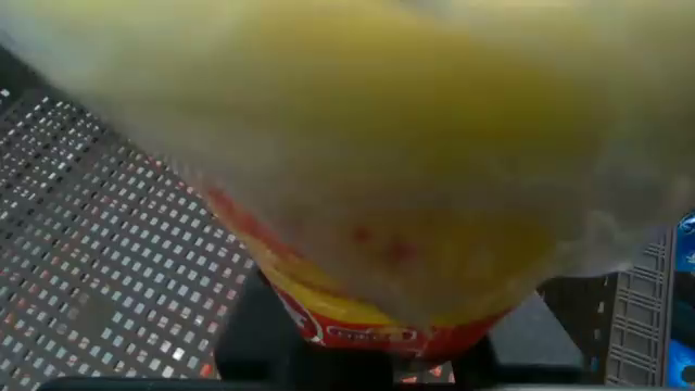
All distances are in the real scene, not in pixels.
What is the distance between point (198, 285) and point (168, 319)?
0.03m

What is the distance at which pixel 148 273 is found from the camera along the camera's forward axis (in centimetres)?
24.2

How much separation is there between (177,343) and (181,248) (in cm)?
6.4

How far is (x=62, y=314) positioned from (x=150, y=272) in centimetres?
6.2

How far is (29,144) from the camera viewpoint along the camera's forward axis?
12.39 inches

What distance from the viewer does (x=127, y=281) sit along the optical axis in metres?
0.24

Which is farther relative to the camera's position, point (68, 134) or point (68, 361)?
point (68, 134)

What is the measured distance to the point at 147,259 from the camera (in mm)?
247

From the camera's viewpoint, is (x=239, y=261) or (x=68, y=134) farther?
(x=68, y=134)

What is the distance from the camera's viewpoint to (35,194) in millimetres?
286

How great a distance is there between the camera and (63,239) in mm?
263

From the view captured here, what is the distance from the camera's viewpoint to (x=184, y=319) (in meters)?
0.23

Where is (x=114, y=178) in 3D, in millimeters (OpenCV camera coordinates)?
(-187, -18, 282)

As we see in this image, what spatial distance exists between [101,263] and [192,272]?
70 mm

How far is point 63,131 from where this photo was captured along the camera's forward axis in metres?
0.32

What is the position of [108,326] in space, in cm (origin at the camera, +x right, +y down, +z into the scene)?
(-15.5, 8.1, 22.8)

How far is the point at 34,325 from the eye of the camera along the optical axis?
233mm

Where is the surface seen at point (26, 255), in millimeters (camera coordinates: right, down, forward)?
(-237, 41, 259)

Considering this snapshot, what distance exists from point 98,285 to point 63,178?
0.11 m

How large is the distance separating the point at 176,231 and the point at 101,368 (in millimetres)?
95
